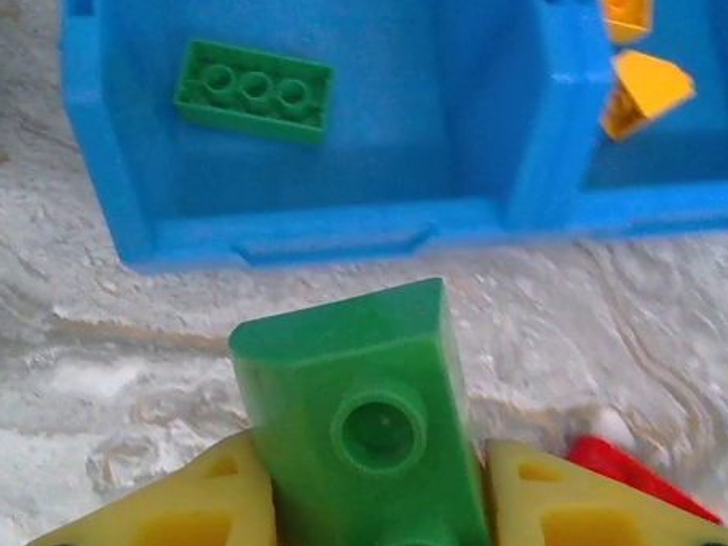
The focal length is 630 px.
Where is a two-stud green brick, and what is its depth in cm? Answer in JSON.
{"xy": [353, 388], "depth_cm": 7.1}
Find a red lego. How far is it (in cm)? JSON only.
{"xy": [591, 452], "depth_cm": 26.2}
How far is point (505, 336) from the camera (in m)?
0.287
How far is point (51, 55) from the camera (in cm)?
28.7
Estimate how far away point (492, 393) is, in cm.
28.1
